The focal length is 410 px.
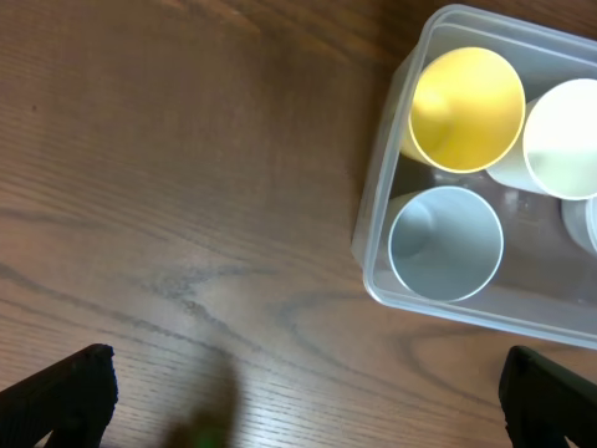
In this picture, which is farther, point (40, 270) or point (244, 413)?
point (244, 413)

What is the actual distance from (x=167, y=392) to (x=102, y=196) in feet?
0.57

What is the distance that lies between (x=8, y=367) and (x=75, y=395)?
1.073ft

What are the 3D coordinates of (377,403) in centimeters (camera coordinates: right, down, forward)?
(7.1, 16.2, 36.2)

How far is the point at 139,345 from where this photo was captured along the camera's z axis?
339 mm

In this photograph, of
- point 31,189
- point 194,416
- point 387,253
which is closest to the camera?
point 387,253

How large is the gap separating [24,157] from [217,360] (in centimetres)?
22.4

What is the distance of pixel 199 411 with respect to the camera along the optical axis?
0.35 m

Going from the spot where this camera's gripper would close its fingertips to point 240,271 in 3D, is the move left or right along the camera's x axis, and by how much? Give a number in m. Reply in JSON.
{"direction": "left", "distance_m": 0.048}

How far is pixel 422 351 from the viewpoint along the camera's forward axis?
0.36 m

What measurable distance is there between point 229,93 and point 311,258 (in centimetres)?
14.9

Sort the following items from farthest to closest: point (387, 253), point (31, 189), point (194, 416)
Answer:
point (194, 416)
point (31, 189)
point (387, 253)

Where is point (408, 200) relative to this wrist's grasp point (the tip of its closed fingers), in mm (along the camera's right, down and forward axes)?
(71, -49, 164)

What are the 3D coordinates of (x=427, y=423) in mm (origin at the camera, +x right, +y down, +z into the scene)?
(118, 183, 368)

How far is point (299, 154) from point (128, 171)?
0.14 meters

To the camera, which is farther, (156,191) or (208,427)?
(208,427)

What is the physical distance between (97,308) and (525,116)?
0.35 meters

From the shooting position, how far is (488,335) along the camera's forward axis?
362mm

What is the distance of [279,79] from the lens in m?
0.33

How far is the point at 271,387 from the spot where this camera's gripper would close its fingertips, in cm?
28.0

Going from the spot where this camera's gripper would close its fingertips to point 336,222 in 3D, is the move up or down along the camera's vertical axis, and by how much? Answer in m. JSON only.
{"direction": "up", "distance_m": 0.035}

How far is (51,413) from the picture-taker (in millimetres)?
77

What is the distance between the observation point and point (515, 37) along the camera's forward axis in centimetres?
24.7

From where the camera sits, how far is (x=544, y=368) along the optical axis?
0.08m

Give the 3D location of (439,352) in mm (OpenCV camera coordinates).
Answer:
(127, 116, 361)

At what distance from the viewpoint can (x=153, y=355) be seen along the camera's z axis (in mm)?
341

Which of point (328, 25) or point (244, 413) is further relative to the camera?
point (244, 413)
